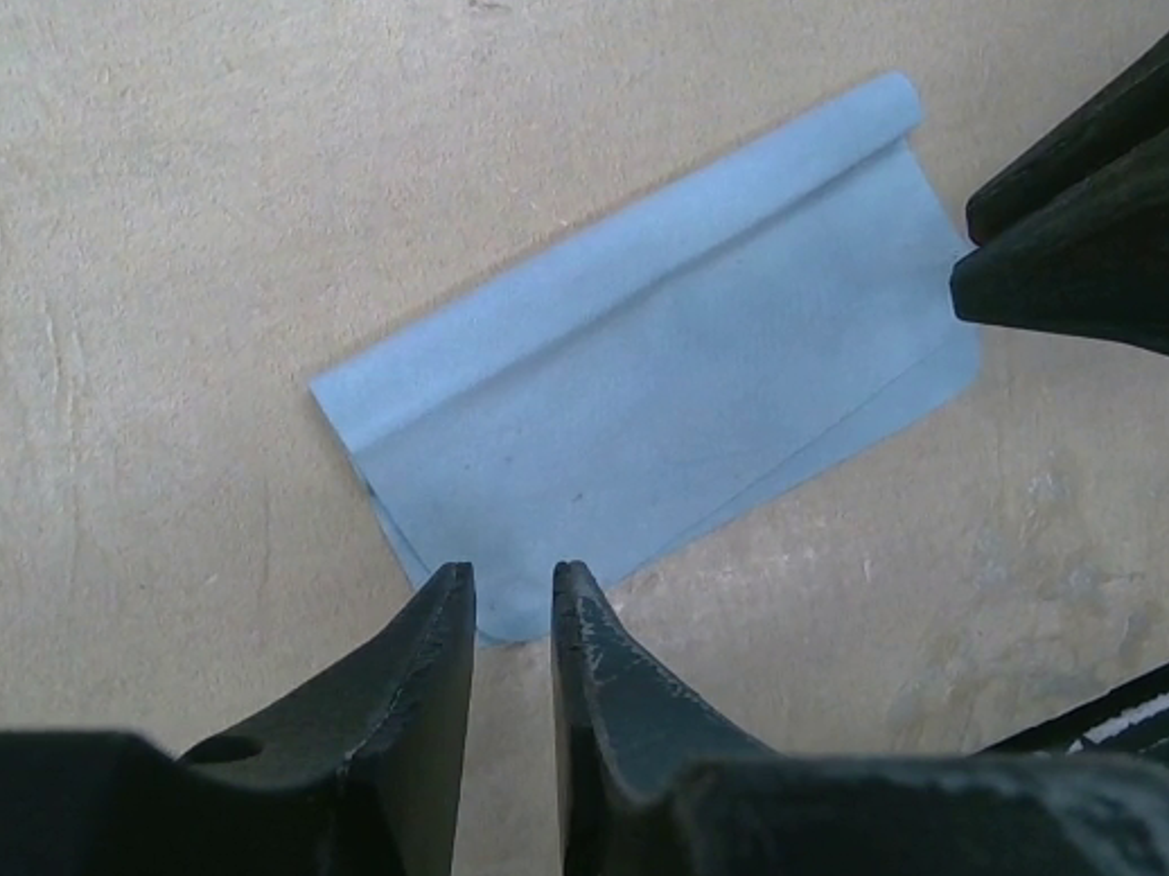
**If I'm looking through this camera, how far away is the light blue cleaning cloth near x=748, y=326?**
roughly 0.183 metres

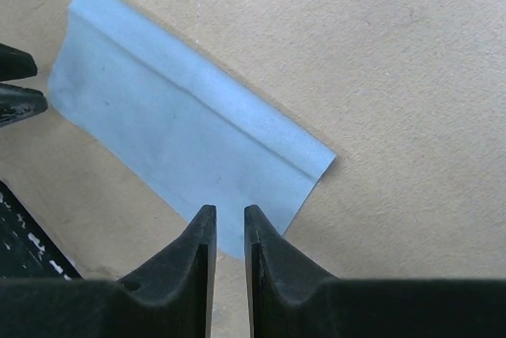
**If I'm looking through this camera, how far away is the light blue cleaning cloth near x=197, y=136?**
roughly 0.176 metres

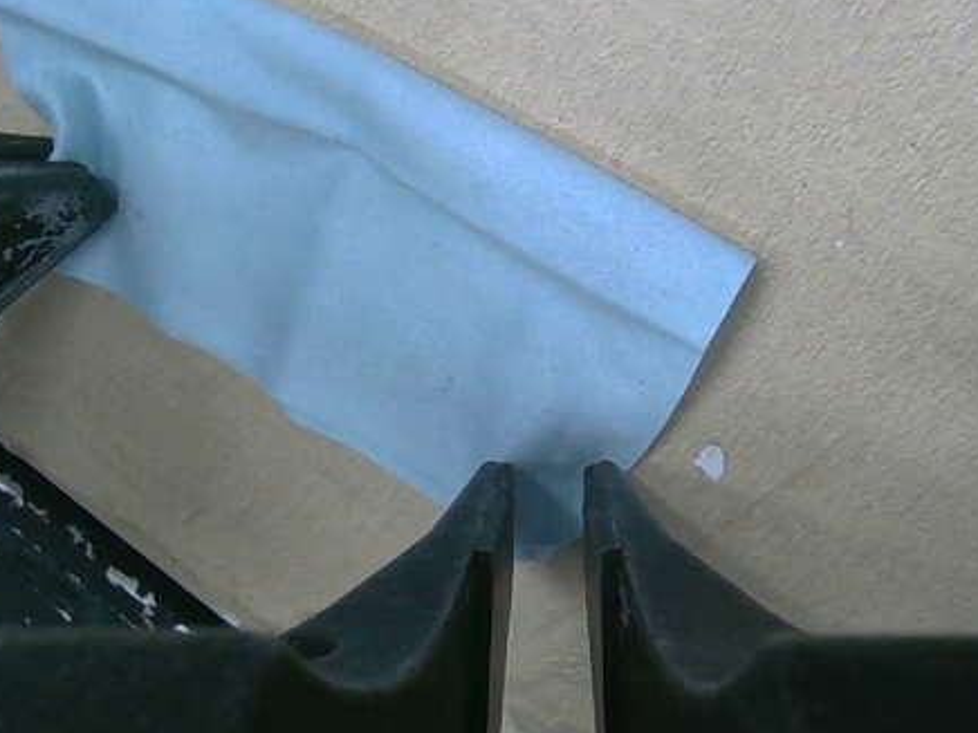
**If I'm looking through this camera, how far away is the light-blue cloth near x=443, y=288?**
roughly 0.151 metres

